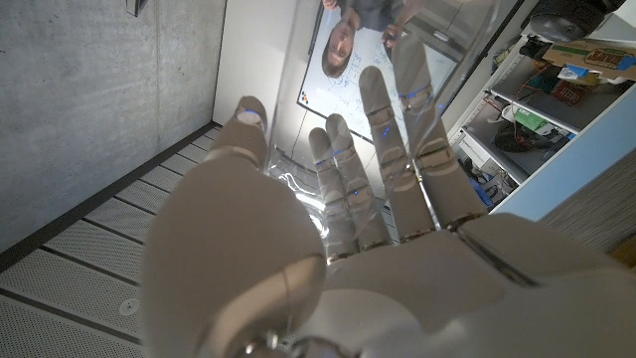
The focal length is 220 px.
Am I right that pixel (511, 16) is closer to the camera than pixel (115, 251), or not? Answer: no
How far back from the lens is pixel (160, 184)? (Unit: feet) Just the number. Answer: 5.4
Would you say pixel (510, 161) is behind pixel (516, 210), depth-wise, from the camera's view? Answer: yes
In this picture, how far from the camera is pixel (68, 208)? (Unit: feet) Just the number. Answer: 4.0
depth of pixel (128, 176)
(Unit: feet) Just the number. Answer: 5.1
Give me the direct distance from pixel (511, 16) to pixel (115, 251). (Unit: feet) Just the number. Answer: 9.6
